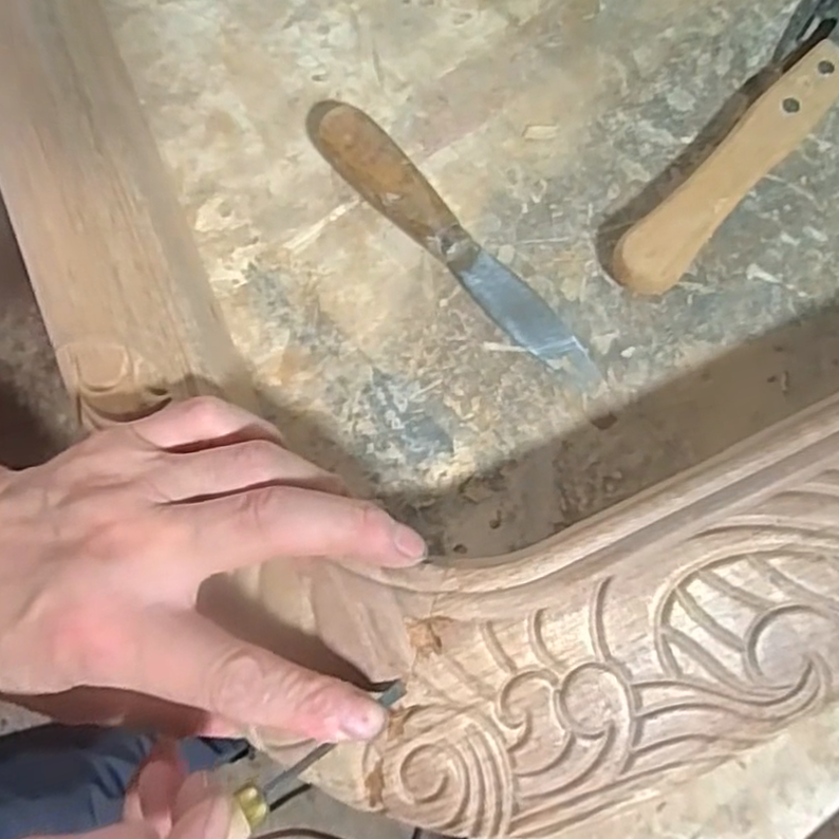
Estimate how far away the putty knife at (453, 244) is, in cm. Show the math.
Edge pixels: (314, 105), (594, 384)
Physical size across the view: about 16.9 cm
Size in the image = sqrt((594 - 314)^2 + (384 - 105)^2) = 395 px
Focal length: about 710 px
Depth = focal length * physical size / size in the image = 710 * 16.9 / 395 = 30.4 cm
